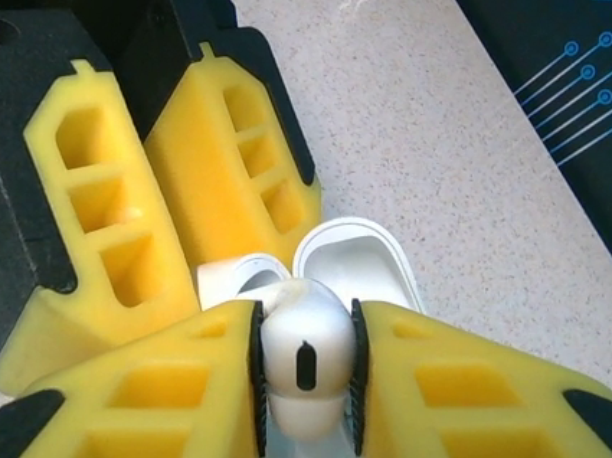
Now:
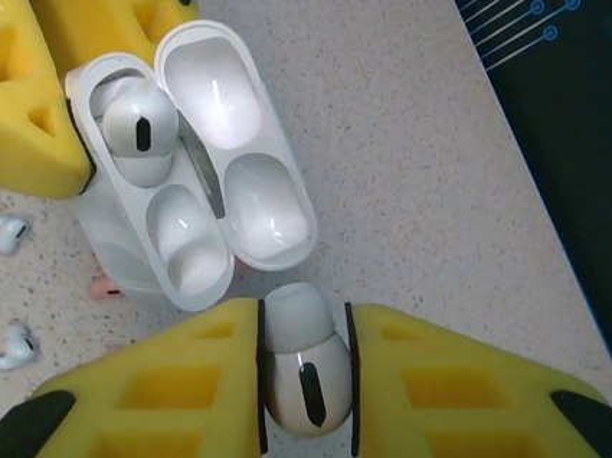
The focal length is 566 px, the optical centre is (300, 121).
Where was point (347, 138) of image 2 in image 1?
[423, 251]
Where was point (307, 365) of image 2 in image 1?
moved
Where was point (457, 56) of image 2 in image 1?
[525, 154]
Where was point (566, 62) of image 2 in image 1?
out of view
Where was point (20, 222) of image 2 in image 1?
hidden
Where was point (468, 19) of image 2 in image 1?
[531, 113]
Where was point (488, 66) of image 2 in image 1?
[559, 161]
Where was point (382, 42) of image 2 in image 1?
[447, 145]
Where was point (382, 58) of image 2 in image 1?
[449, 161]
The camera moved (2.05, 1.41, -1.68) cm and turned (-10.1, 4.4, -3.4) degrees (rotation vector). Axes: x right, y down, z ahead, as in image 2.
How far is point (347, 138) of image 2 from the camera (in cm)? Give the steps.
Match in image 1: (423, 251)
Lens distortion: small
Corrected for the turn = (423, 251) rotated by (10.1, -4.4, 3.4) degrees = (371, 154)
Parallax in x = 371 - 347 = 24 px
Pixels from centre = 371 - 300 = 71 px
Depth = (focal length * move right - pixels from centre * move ahead) / parallax = (566 * 2.05 - 71 * (-1.68)) / 24 = (1160.3 - (-119.28)) / 24 = 1279.58 / 24 = 53.3 cm
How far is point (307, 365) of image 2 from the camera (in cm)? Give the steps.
Match in image 1: it moved, so can't triangulate
Estimated depth ~ 8.3 cm
